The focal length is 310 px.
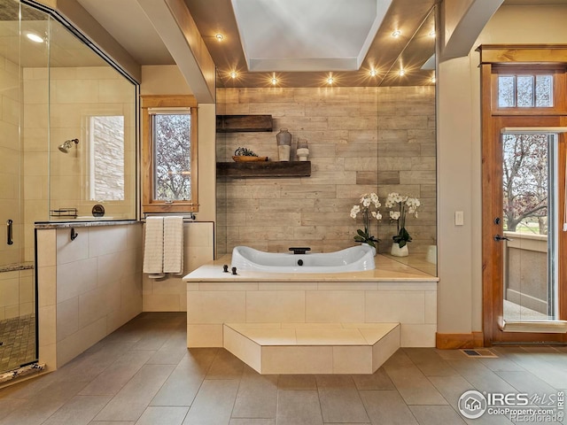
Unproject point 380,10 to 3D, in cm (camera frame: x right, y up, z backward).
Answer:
(79, 165, -252)

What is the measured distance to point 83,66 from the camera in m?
3.18

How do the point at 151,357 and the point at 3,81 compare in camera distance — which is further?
the point at 3,81

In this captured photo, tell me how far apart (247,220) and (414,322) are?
208cm

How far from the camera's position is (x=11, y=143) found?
278 centimetres

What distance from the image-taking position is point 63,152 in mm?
3213

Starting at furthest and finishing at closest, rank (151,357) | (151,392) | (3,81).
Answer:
(3,81) → (151,357) → (151,392)

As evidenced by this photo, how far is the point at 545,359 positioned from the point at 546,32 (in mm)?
2527

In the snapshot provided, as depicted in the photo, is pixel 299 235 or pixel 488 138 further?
pixel 299 235

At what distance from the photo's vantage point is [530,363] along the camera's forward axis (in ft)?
7.16

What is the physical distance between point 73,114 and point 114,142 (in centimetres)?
45

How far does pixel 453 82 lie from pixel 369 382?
231cm

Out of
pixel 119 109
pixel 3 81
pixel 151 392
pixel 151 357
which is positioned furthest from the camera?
pixel 119 109

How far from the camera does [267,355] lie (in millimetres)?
2061

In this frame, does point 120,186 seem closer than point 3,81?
No

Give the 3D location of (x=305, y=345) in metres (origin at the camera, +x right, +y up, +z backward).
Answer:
(0.15, -0.89, -2.07)

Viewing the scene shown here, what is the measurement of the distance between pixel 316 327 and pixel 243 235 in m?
1.64

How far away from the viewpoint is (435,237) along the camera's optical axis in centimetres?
251

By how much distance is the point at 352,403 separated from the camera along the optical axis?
1.72 meters

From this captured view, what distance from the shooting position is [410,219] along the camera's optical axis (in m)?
3.01

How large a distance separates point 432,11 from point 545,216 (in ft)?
6.13

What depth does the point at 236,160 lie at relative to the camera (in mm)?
3533

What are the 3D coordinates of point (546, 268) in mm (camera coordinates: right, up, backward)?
(2144, -459, -2523)
